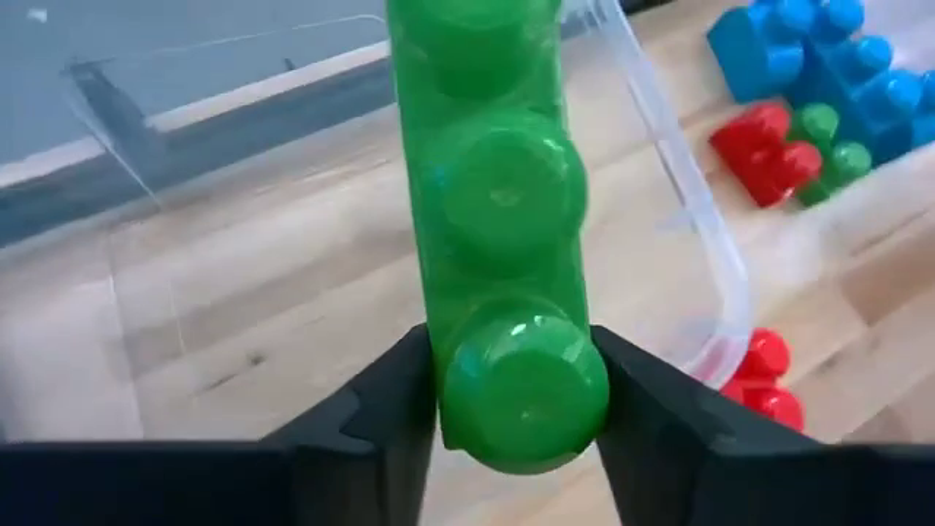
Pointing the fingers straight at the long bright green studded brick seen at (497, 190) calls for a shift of 0.6cm left and 4.0cm up.
